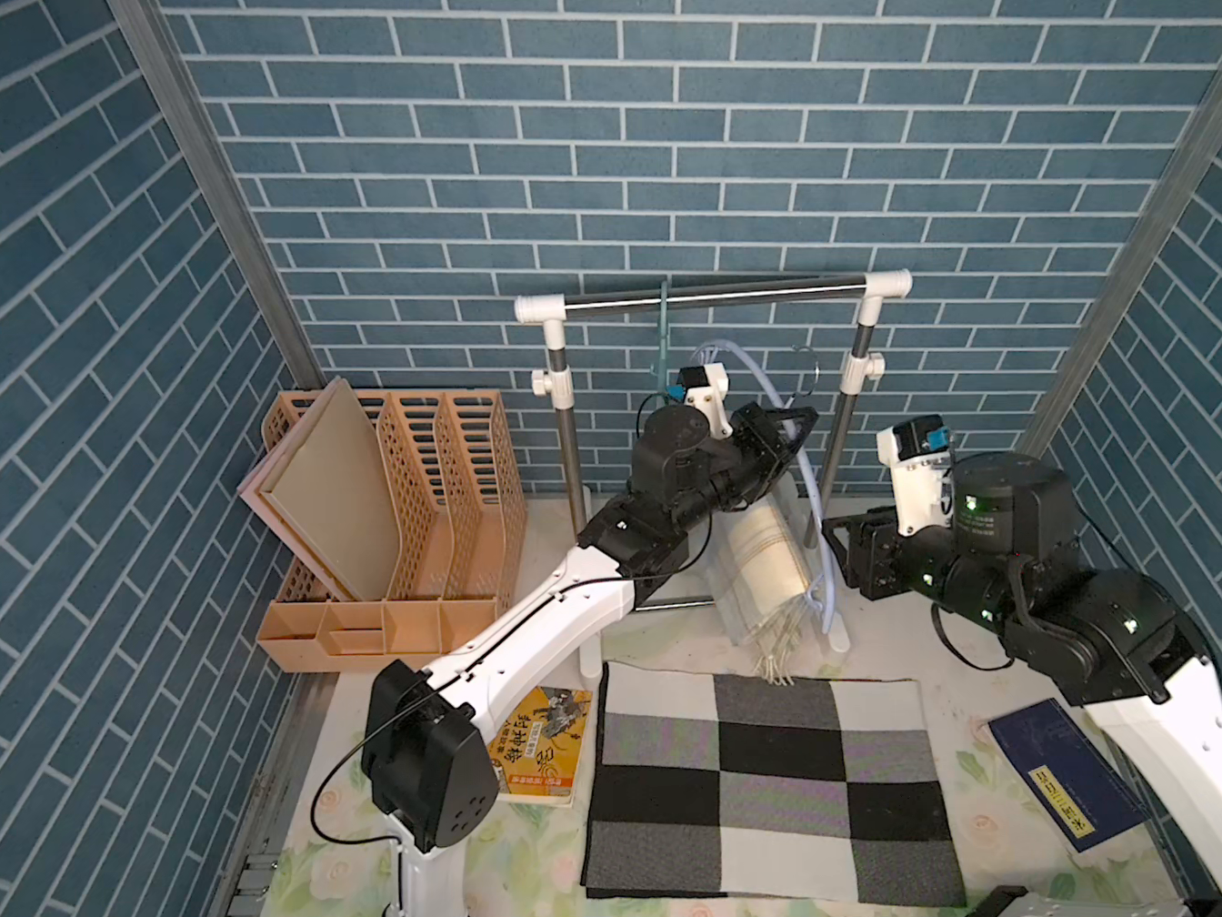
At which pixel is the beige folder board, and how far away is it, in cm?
(327, 479), 94.9 cm
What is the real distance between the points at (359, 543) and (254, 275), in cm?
39.6
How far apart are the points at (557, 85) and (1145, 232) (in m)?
0.773
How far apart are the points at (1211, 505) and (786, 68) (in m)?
0.715
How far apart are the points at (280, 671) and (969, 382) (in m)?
1.158
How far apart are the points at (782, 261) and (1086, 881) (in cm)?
88.8
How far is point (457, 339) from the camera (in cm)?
102.3
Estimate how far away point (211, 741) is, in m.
0.840
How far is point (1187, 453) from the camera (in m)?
0.843
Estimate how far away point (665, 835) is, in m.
0.839
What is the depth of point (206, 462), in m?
0.828
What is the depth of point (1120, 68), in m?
0.763
